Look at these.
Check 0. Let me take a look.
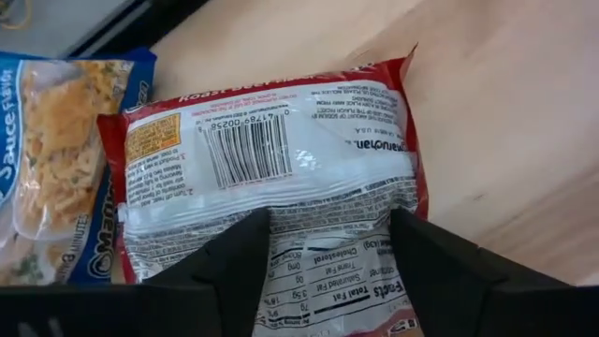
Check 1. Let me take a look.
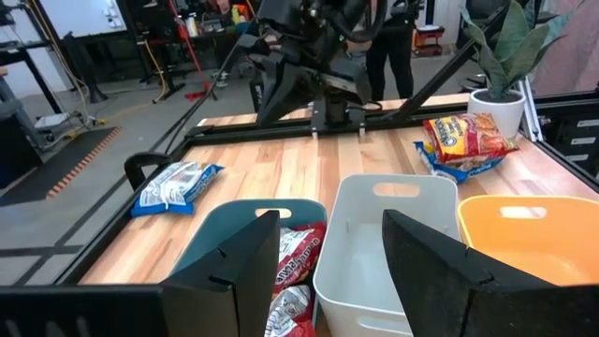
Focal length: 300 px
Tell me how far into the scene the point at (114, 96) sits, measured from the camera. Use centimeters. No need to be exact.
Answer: 490 cm
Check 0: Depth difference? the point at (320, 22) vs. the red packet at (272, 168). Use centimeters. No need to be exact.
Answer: 5 cm
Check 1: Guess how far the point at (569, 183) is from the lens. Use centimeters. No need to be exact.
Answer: 46 cm
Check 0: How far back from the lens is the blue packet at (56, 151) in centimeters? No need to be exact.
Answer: 15 cm
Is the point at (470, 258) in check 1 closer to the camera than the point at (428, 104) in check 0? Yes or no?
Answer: Yes
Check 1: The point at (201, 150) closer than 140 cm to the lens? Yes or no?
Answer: Yes
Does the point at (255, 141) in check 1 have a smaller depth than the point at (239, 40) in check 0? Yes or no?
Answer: No
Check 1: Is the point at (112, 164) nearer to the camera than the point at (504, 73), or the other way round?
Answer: The point at (504, 73)
